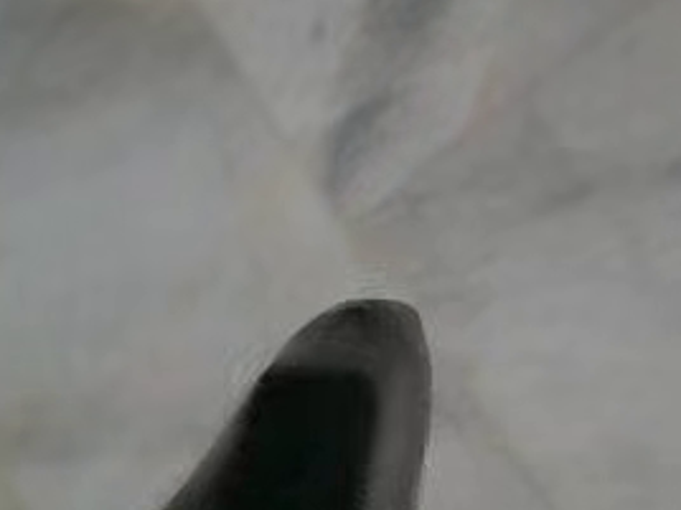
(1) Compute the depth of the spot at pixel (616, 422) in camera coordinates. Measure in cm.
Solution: 66.8 centimetres
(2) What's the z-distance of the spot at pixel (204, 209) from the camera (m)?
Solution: 0.842 metres
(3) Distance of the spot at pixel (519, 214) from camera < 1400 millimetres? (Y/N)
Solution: Y
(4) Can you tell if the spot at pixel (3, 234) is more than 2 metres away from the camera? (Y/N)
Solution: N
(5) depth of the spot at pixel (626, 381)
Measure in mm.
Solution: 672 millimetres
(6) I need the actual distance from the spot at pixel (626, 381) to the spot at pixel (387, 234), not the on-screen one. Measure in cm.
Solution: 21.1 centimetres
